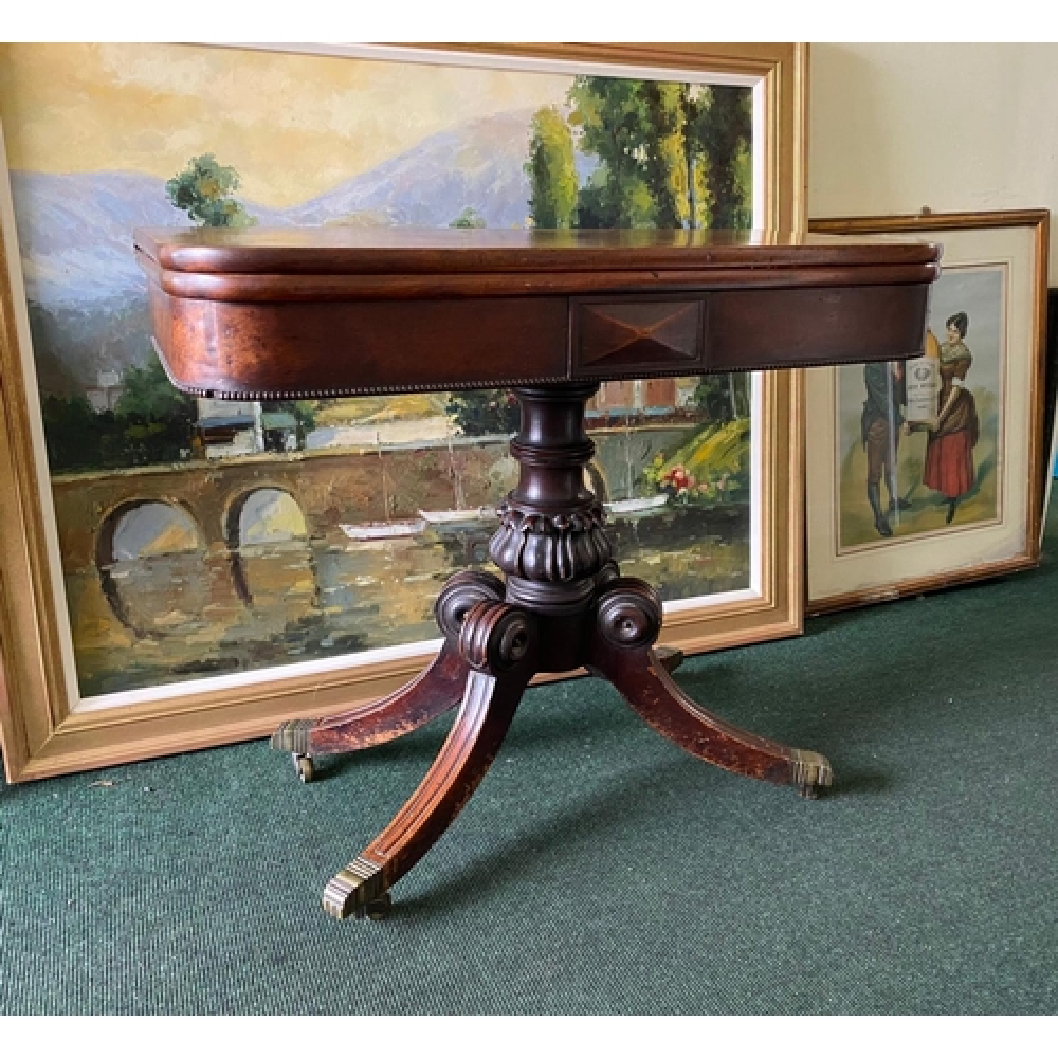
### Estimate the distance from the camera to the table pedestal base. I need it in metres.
1.96

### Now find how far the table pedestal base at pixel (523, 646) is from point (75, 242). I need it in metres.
0.76

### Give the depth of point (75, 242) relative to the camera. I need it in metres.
2.10

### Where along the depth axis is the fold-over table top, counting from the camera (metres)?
1.68

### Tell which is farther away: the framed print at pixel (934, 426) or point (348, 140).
framed print at pixel (934, 426)

